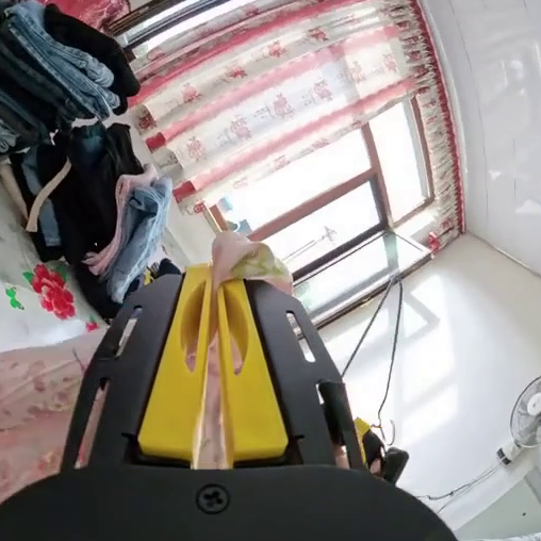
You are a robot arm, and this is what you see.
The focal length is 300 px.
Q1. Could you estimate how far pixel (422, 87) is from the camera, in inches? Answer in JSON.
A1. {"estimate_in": 76.9}

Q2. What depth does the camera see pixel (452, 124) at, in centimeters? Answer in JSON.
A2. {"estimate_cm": 215.0}

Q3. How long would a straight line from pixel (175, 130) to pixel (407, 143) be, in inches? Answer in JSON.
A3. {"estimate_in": 78.6}

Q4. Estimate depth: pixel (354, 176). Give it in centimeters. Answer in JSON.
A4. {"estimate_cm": 244.0}

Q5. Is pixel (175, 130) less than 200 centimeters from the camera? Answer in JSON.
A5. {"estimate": true}

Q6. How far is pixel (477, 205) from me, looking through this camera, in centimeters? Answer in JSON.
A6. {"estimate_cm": 243.9}

